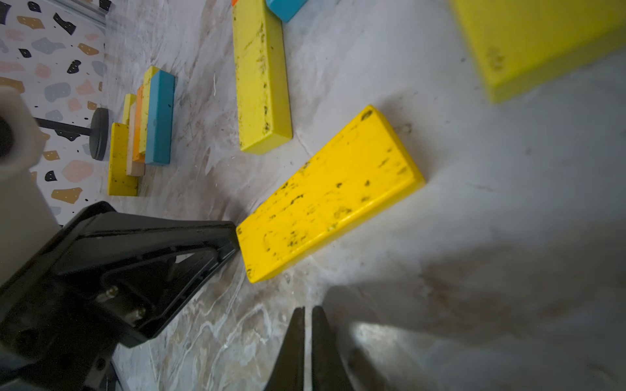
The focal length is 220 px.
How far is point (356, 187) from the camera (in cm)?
7.5
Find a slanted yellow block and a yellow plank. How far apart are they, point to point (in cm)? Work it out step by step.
Slanted yellow block: pixel (122, 183), depth ≈ 29.2 cm
Yellow plank: pixel (257, 27), depth ≈ 11.8 cm
Difference in the image plane ≈ 23.1 cm
Depth difference = 29.2 - 11.8 = 17.4 cm
Straight-line distance = √(difference in the image plane² + depth difference²) = √(23.1² + 17.4²) = 28.9 cm
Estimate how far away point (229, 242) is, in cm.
12.8
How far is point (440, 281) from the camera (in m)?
0.070
